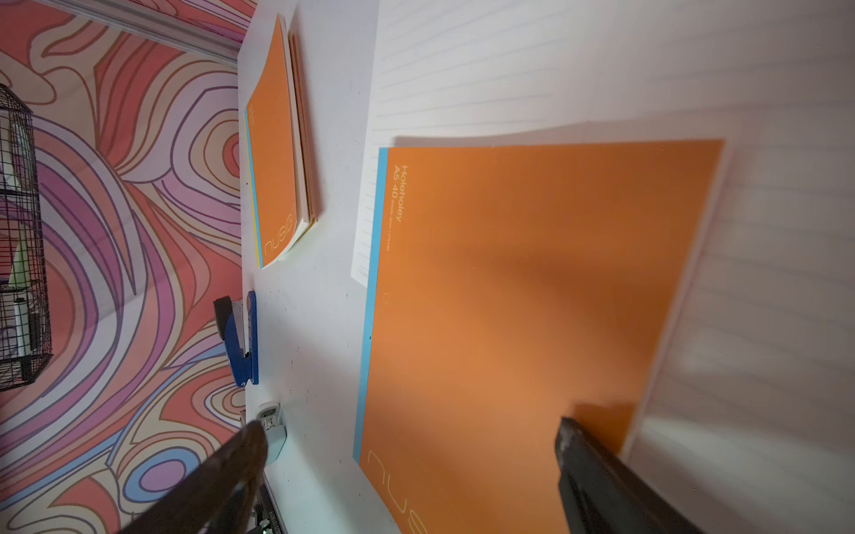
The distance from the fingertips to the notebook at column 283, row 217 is 286 mm.
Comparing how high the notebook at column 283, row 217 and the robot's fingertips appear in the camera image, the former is higher.
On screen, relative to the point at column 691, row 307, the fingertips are lower.
